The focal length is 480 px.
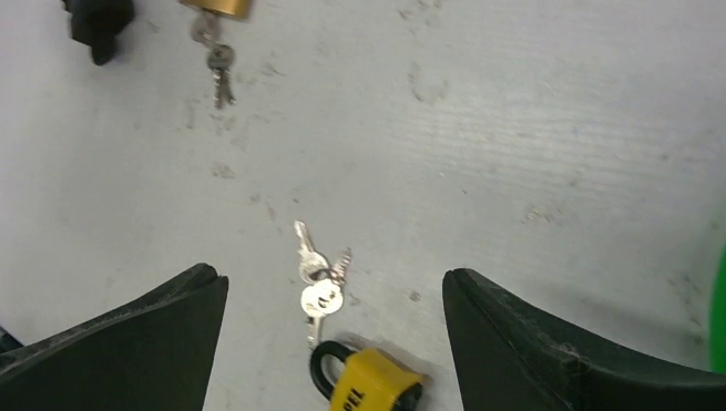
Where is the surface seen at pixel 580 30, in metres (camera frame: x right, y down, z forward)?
(0.098, -0.079, 0.223)

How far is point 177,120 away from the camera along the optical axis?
1.145ft

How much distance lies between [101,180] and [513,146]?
1.090 feet

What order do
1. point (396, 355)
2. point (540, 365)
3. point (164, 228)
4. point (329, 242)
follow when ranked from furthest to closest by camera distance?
1. point (164, 228)
2. point (329, 242)
3. point (396, 355)
4. point (540, 365)

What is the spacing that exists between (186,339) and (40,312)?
427 mm

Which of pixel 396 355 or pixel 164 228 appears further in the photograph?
pixel 164 228

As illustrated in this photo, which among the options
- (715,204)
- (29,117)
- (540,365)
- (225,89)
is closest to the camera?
(540,365)

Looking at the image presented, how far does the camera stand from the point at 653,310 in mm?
207

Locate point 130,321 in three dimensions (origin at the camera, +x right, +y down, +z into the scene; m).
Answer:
(-0.045, 0.023, 0.091)

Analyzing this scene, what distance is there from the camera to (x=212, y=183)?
332 mm

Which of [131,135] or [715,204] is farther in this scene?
[131,135]

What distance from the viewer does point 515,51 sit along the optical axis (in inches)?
9.28

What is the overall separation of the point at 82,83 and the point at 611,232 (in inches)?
16.55

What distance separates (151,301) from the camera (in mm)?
105

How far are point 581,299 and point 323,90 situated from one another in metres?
0.179

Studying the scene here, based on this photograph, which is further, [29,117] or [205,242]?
[29,117]

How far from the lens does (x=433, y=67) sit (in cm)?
25.5

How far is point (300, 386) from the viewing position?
0.963 ft

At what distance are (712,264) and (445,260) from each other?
0.367 feet

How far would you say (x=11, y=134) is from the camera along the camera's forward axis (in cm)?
46.7

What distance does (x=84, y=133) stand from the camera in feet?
1.330

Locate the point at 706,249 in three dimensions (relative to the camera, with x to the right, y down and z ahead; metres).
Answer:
(0.139, 0.018, 0.198)

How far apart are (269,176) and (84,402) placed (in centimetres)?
24.5
